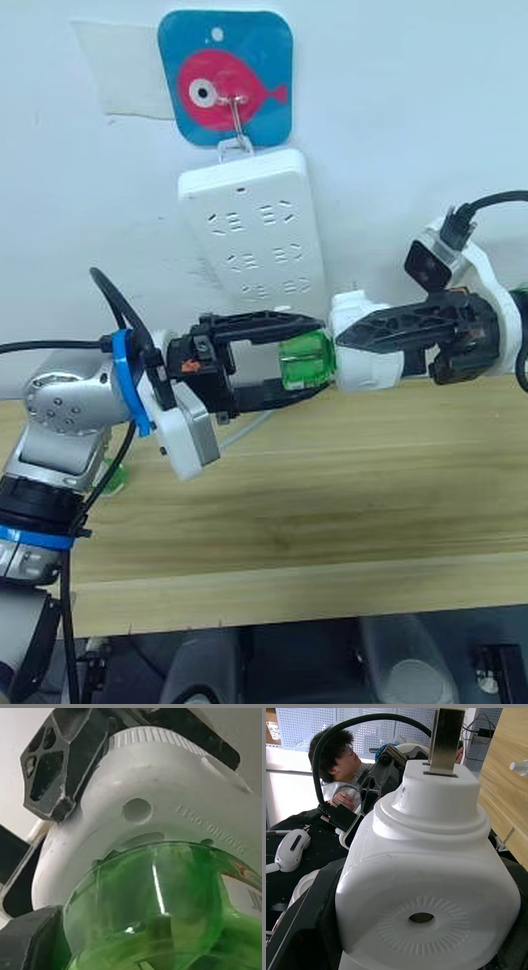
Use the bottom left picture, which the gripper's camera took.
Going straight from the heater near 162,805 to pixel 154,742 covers 1.6 centimeters.
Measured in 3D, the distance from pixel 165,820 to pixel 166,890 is 3.5 centimeters.
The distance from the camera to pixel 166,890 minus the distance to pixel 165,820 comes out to -3.3 centimeters.
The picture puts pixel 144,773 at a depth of 10.3 centimeters.
